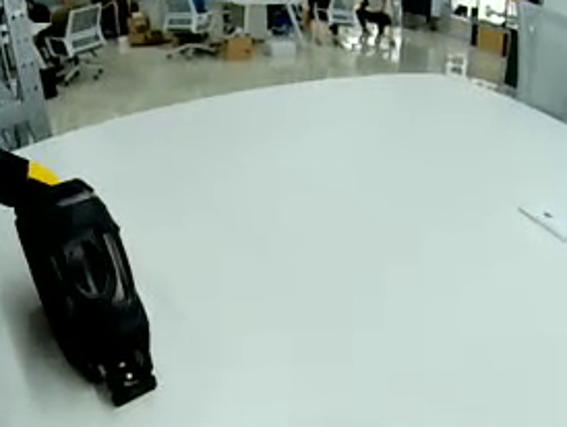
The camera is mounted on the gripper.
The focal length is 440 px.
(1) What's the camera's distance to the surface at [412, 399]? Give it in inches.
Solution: I'd say 8.2 inches.
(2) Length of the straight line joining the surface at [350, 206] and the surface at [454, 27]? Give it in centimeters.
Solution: Approximately 640.4 centimeters.
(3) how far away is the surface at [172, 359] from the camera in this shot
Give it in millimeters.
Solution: It's 216 millimeters away.
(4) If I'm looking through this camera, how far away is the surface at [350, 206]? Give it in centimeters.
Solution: Around 37.4 centimeters.
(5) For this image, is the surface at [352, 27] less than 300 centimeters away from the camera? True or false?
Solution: False
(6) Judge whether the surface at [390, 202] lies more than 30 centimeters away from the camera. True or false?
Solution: True
